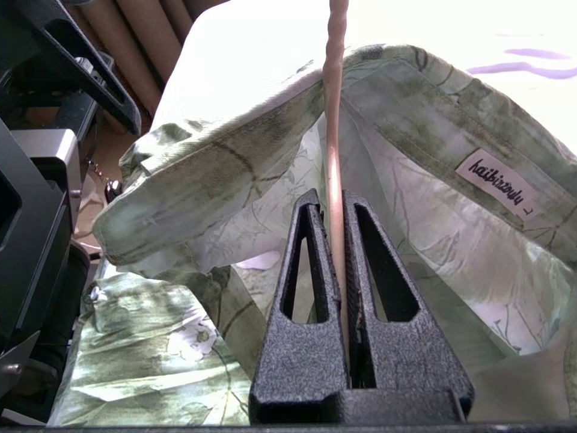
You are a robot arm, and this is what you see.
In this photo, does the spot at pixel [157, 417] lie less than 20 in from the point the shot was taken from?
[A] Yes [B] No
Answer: [A]
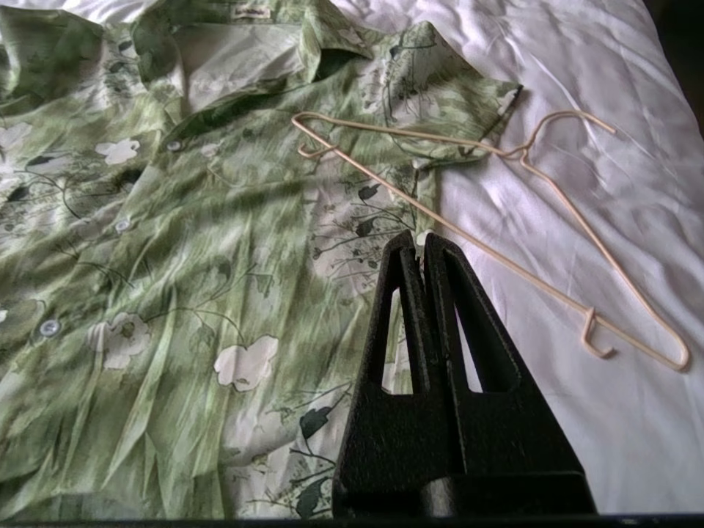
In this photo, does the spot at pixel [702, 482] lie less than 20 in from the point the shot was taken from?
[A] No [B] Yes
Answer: [B]
